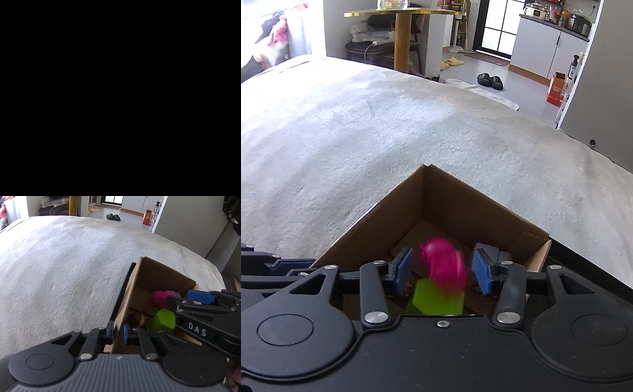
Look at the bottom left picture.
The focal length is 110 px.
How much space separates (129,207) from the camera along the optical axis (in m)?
1.90

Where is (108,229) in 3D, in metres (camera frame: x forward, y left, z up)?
(0.484, 0.050, 0.336)

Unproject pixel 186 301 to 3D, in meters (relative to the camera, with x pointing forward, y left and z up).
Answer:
(0.113, -0.079, -0.005)

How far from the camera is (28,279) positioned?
0.829 ft

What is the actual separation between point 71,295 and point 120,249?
9.95 inches

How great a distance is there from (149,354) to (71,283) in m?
0.26

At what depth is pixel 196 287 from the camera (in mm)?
209

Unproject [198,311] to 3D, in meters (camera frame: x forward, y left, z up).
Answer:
(0.089, -0.078, -0.015)

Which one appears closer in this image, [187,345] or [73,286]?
[187,345]

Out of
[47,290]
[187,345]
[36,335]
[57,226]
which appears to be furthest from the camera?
[57,226]

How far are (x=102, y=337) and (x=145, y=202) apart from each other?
2.65 m

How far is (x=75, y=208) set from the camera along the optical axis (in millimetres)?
694

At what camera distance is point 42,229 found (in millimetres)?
429

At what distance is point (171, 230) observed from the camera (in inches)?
46.46

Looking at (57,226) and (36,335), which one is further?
(57,226)

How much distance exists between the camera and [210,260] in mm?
1167

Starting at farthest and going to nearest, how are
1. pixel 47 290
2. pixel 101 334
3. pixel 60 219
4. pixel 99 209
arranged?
pixel 99 209 → pixel 60 219 → pixel 47 290 → pixel 101 334

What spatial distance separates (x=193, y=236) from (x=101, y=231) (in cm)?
138.0

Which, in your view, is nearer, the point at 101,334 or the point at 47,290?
the point at 101,334

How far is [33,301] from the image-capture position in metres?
0.22

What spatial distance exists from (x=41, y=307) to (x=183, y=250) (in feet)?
2.21

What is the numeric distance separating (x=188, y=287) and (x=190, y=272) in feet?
0.83

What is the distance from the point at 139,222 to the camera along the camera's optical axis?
1.75 metres
